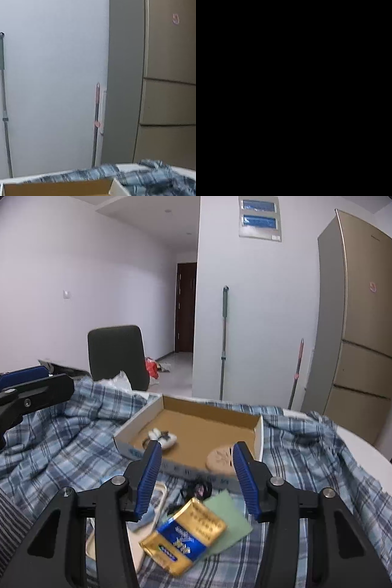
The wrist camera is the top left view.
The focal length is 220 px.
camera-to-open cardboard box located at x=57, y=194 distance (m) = 0.42
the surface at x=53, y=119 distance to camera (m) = 1.48
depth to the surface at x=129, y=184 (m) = 0.48
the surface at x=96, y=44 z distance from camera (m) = 1.53
